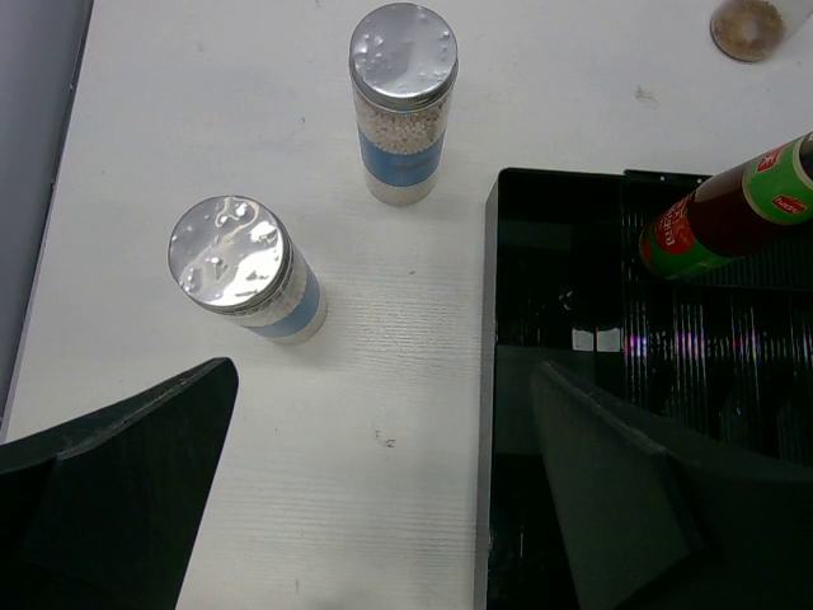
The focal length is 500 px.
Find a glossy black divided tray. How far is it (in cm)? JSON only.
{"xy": [709, 352], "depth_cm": 37.1}
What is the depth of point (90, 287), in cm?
38.4
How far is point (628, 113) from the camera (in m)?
0.414
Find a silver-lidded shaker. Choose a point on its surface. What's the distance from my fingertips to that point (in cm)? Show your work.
Where the fingertips would meet: pixel (383, 369), depth ~ 14.9 cm
Silver-lidded shaker: pixel (235, 261), depth ~ 23.6 cm
Ahead = object depth - fingertip depth = 23.6 - 14.9 = 8.7 cm
Right of the fingertips ~ -7.4 cm
Down from the fingertips ~ -4.1 cm
Distance = sqrt(ahead**2 + right**2 + down**2) = sqrt(8.7**2 + (-7.4)**2 + (-4.1)**2) = 12.1 cm
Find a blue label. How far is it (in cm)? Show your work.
Position in the image: (396, 170)
Opposite edges: (362, 157), (438, 161)
Apparent size = sqrt((438 - 362)**2 + (161 - 157)**2) = 76 px
Actual size ~ 5.2 cm
Depth = focal length * actual size / apparent size = 500 * 5.2 / 76 = 34.2 cm
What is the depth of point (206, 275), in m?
0.233
